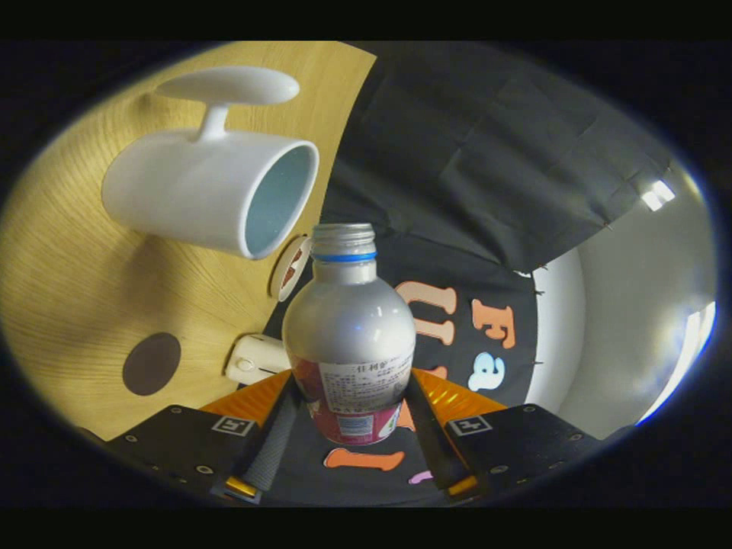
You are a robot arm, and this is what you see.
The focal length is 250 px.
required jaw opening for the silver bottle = 2 in
